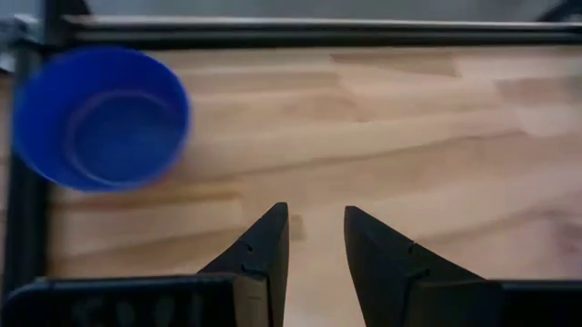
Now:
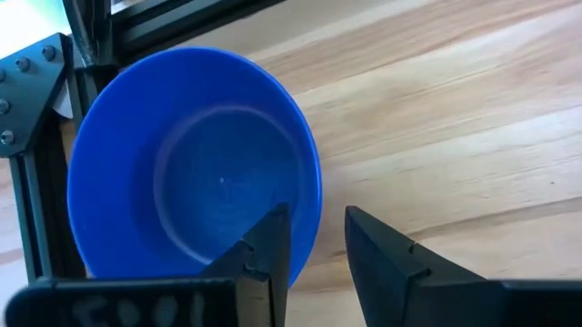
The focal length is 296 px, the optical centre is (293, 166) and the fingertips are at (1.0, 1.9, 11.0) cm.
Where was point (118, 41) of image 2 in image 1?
[70, 35]
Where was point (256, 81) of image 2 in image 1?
[167, 79]
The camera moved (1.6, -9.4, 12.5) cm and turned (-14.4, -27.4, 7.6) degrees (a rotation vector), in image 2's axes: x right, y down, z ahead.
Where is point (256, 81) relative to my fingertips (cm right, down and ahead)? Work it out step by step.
In image 1: (167, 79)
Lens distortion: small
Corrected for the turn = (167, 79) rotated by (14.4, 27.4, -7.6) degrees = (296, 11)
Disparity in y = 11 - 81 = -70 px
Pixels from centre = 11 - 166 = -155 px
Depth = (focal length · move down - pixels from centre · move ahead) / disparity = (296 · (-9.4) - (-155) · 12.5) / (-70) = (-2782.4 - (-1937.5)) / (-70) = -844.9 / (-70) = 12.1 cm
Right of the camera = (x - centre x) · depth / focal length = (256 - 293) · 12.1 / 296 = -1.5 cm
Down from the camera = (y - centre y) · depth / focal length = (81 - 166) · 12.1 / 296 = -3.5 cm
From the fingertips = (right, down, depth) - fingertips = (-1.5, -3.5, 12.1) - (1.0, 1.9, 11.0) = (-2.5, -5.4, 1.1) cm
If I closed now, would that point be between the fingertips? no
